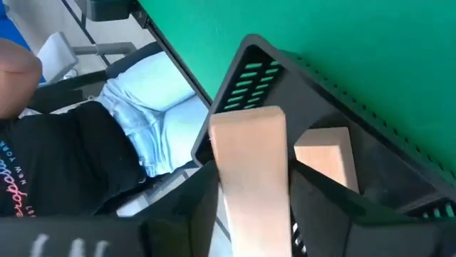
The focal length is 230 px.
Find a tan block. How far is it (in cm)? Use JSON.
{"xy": [251, 168], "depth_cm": 9.4}
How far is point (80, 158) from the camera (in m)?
0.55
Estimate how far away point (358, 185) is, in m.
0.18
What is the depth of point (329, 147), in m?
0.15
